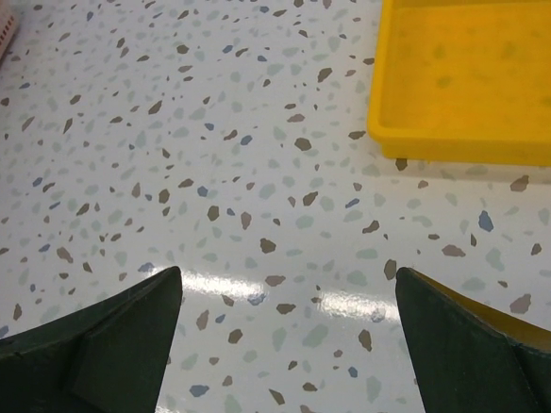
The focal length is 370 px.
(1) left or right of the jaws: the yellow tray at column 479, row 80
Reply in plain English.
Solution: Pretty sure it's right.
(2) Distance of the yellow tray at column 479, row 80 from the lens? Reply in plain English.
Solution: Somewhere near 410 mm.
